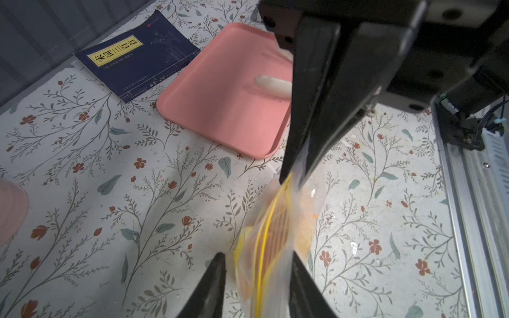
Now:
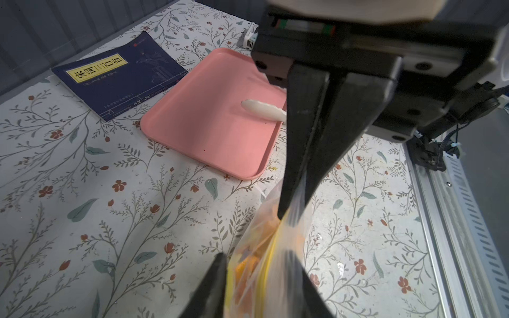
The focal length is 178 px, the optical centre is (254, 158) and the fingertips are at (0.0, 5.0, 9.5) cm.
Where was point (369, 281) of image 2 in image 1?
[384, 261]
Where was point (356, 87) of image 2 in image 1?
[369, 38]
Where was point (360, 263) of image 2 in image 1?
[375, 243]
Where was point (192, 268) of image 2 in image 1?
[207, 240]
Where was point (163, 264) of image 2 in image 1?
[181, 235]
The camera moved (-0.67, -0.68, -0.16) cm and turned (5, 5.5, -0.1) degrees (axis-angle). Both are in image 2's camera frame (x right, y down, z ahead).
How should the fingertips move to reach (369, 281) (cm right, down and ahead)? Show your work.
In image 1: (384, 261)
Lens distortion: small
Without the rotation = (384, 261) rotated by (-5, -5.5, 0.1) degrees = (365, 276)
Parallax in y = 276 - 281 = -5 px, too small to triangulate
Depth by eye ≈ 23.8 cm
Right of the camera ≈ 15.4 cm
Down from the camera ≈ 15.3 cm
From the fingertips = (right, down, depth) - fingertips = (15.4, 15.3, 23.8) - (0.0, 5.0, 9.5) = (15.4, 10.3, 14.3) cm
Between the fingers? no
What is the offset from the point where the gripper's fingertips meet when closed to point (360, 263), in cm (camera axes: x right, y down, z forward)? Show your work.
In image 1: (375, 243)
Lens distortion: small
Without the rotation = (375, 243) rotated by (-5, -5.5, 0.1) degrees = (356, 257)
Parallax in y = 257 - 263 = -6 px, too small to triangulate
Depth by eye ≈ 24.8 cm
Right of the camera ≈ 14.8 cm
Down from the camera ≈ 13.6 cm
From the fingertips = (right, down, depth) - fingertips = (14.8, 13.6, 24.8) - (0.0, 5.0, 9.5) = (14.8, 8.6, 15.3) cm
Between the fingers? no
